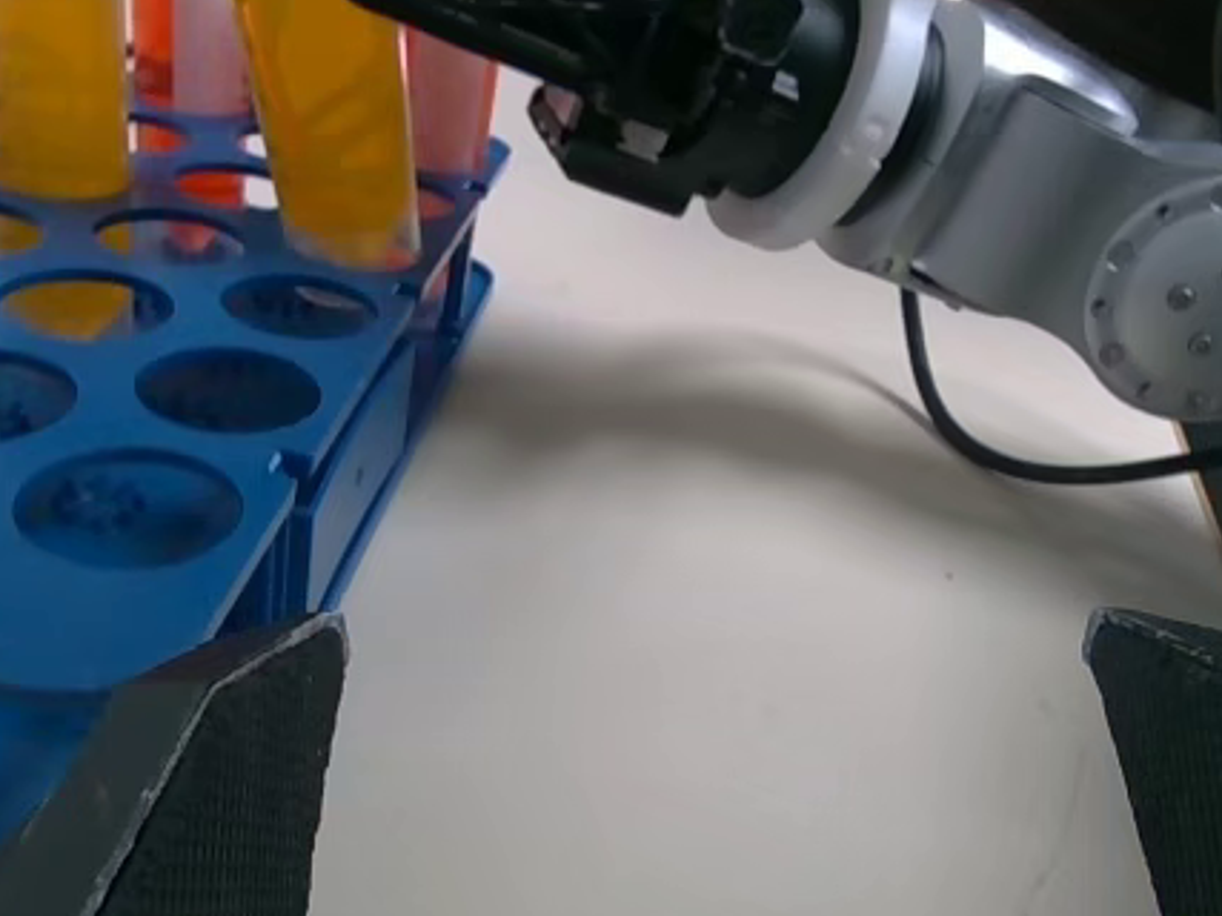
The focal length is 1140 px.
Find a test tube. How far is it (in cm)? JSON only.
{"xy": [324, 61], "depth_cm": 20.8}
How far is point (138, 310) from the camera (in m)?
0.209
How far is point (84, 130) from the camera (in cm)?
22.6
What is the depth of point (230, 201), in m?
0.265
